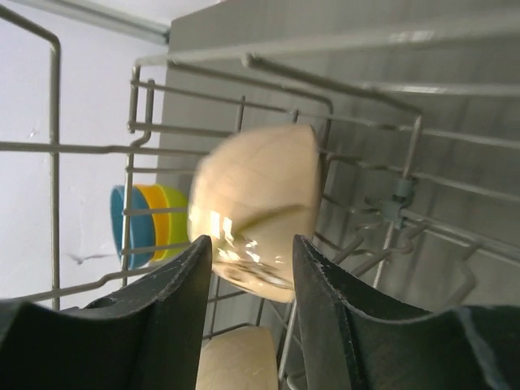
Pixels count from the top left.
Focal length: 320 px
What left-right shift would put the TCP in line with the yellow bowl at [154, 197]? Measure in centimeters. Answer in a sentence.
The left/right displacement of the yellow bowl at [154, 197] relative to the tool tip is 13.5 centimeters left.
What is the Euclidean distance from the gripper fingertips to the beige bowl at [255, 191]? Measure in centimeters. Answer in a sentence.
The gap from the gripper tips to the beige bowl at [255, 191] is around 2.7 centimeters.
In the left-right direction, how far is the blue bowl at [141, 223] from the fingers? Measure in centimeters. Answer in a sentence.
Compared with the fingertips, the blue bowl at [141, 223] sits off to the side by 14.1 centimeters left.
